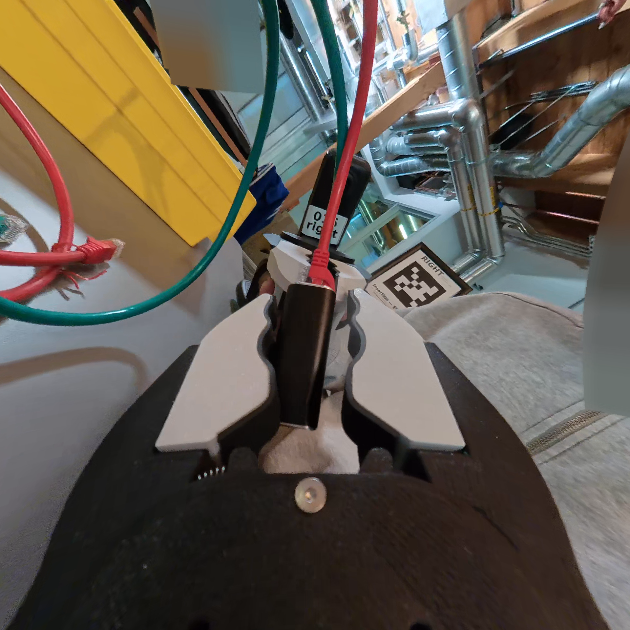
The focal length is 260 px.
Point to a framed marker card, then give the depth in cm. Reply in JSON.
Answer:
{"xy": [417, 283], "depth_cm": 89.9}

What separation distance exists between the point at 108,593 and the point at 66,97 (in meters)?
0.357

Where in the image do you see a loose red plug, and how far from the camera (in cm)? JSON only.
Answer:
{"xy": [98, 250], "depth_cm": 15.8}

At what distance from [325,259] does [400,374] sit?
0.246 ft

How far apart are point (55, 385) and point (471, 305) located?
1.421ft

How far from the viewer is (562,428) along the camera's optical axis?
22.4cm

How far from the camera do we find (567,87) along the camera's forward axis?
7.220 ft

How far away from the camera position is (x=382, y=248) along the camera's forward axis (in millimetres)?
4771

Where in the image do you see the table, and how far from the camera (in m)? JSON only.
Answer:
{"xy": [68, 392], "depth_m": 0.111}

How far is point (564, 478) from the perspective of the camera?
20.2 centimetres

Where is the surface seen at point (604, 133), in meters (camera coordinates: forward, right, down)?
(2.190, 2.396, -1.505)

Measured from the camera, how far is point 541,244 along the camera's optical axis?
2.771m

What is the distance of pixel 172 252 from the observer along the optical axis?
0.281 metres

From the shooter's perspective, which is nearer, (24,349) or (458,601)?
(458,601)

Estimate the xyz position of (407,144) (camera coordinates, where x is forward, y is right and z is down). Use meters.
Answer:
(2.956, 1.037, -1.910)

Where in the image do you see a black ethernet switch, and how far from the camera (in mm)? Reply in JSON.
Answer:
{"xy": [303, 351], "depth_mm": 108}

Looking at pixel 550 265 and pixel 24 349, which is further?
pixel 550 265

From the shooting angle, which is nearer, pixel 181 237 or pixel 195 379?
pixel 195 379

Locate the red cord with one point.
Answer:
(354,119)

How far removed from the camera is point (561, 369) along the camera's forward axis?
0.869 feet

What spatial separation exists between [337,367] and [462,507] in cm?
30.7

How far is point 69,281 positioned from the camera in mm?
145
